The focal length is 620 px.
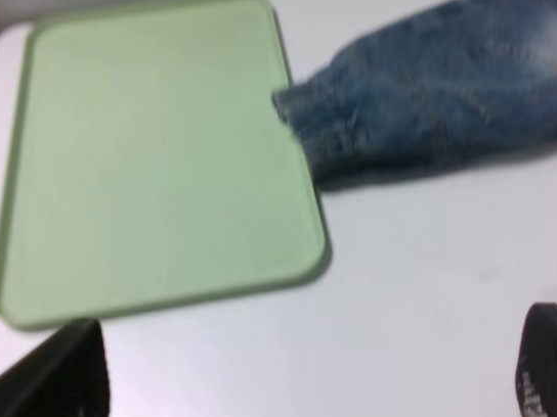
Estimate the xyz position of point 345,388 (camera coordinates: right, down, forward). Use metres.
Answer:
(0.045, 0.122, 0.424)

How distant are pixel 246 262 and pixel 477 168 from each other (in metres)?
0.212

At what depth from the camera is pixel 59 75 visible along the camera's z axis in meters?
0.651

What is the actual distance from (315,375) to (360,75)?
0.258 meters

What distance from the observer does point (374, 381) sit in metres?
0.426

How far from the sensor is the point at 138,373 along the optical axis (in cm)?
44.2

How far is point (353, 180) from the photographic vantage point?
0.522 m

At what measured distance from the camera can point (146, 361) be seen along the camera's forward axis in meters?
0.446

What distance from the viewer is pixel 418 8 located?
2.180 feet

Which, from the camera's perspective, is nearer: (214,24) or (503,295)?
(503,295)

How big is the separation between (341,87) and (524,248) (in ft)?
0.648

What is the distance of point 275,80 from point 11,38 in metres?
0.300

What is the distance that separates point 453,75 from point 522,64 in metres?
0.060

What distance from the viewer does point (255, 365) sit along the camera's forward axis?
1.440ft

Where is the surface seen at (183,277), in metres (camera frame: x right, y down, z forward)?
(-0.073, 0.054, 0.483)

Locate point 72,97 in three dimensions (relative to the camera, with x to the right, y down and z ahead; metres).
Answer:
(-0.204, -0.110, 0.619)

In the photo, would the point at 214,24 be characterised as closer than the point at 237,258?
No

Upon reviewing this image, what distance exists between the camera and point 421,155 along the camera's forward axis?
0.509 m

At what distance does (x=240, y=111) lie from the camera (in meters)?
0.589

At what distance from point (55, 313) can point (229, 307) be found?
13.2 cm
